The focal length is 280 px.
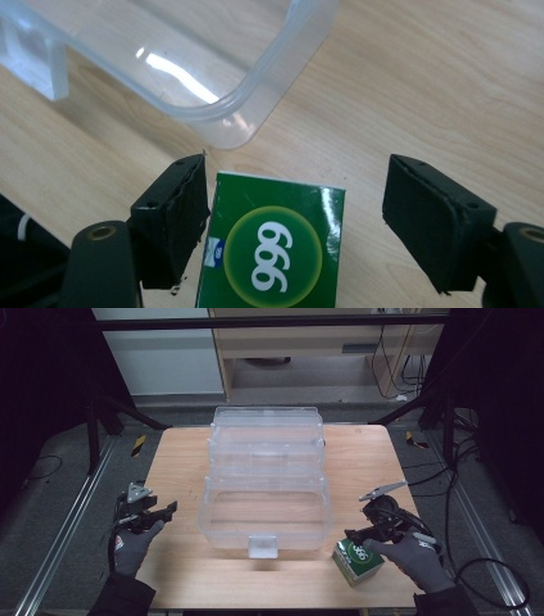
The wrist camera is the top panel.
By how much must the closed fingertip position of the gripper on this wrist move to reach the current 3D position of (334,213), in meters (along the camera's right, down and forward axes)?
(0.026, 0.027, 0.042)

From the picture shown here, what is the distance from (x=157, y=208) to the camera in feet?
0.22

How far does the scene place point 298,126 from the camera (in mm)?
247

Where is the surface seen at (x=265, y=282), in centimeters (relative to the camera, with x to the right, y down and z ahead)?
(-0.3, 6.8, 14.6)

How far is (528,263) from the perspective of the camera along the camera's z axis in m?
0.05

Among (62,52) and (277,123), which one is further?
(277,123)

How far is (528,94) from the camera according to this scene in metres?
0.25

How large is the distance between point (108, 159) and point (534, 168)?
365 mm

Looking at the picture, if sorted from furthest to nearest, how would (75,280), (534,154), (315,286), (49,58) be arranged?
(534,154) → (49,58) → (315,286) → (75,280)

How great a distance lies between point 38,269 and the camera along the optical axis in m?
0.28

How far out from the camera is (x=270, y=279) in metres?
0.15

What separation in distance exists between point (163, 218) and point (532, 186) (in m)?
0.29

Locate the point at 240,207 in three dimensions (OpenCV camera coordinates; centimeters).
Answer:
(-1.7, 3.0, 15.5)

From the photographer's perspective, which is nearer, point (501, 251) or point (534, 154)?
point (501, 251)

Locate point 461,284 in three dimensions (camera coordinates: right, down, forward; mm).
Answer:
(48, 33, 69)

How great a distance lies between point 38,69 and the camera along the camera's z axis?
19.0 cm

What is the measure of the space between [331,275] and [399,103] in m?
0.17

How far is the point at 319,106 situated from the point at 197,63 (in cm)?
12.2

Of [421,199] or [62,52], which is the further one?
[62,52]

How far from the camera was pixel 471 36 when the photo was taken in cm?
26.1

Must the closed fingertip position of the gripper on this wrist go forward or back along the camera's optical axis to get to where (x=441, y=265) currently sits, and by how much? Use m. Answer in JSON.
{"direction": "back", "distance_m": 0.042}

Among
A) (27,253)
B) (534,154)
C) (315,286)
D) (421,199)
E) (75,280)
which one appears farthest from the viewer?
(27,253)

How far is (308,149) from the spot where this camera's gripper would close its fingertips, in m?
0.13

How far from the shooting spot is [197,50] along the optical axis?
0.27 meters

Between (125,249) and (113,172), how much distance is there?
0.694 feet

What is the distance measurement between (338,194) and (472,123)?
0.561ft

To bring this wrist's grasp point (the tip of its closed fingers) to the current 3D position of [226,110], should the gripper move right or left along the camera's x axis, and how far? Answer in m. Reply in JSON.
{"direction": "left", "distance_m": 0.033}
